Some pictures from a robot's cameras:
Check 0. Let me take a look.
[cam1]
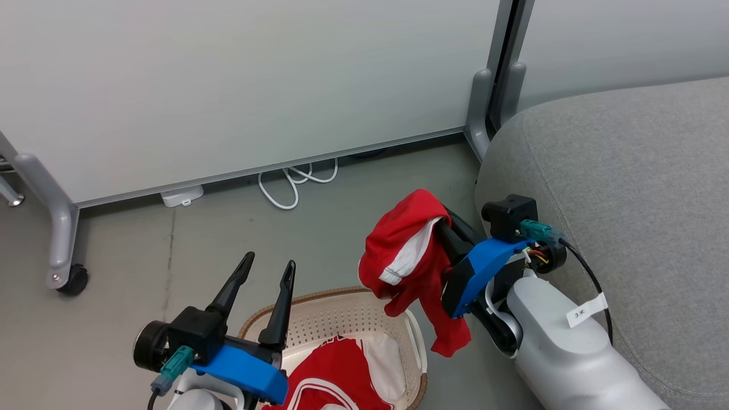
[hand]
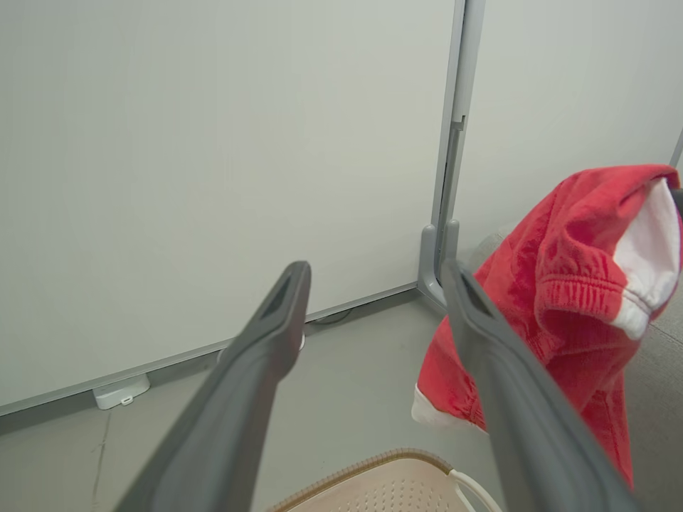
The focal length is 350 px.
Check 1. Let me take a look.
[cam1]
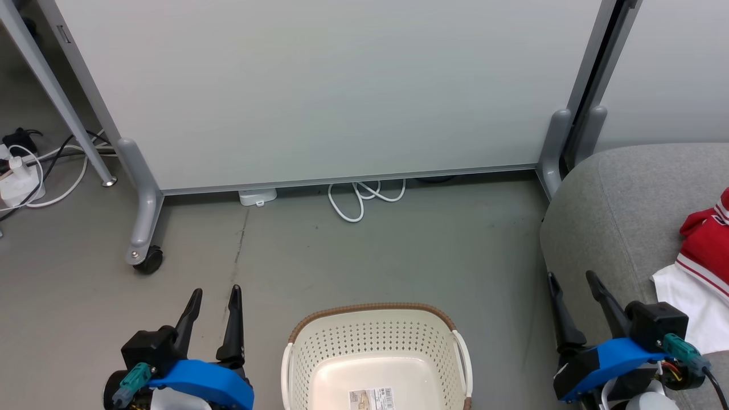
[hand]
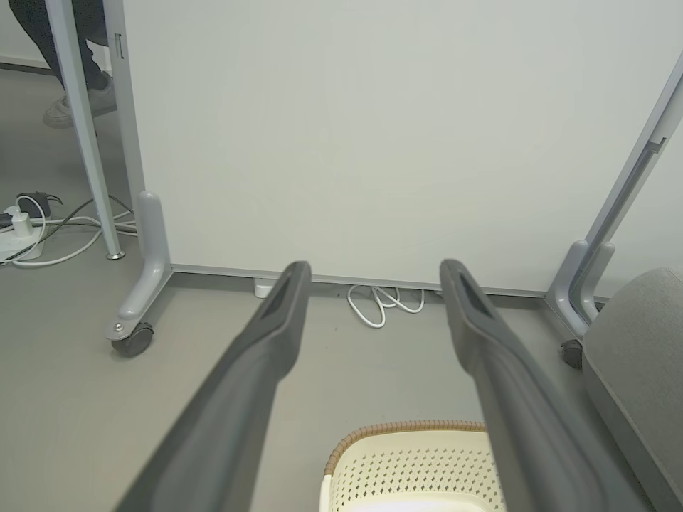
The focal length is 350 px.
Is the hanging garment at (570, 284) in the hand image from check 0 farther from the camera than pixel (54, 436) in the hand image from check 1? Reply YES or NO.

NO

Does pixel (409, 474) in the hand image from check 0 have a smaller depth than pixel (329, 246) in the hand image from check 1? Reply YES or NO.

YES

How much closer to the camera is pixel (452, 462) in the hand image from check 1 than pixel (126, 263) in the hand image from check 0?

5.5 inches

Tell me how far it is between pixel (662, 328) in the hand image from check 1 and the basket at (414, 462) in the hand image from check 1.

approximately 16.7 inches

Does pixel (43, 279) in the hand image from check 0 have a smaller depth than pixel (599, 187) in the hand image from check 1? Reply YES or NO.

YES

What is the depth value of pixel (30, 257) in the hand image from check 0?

approximately 21.9 inches

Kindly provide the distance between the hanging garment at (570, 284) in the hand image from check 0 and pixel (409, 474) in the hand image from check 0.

approximately 16.3 inches

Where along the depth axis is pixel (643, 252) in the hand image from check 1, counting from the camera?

approximately 30.7 inches

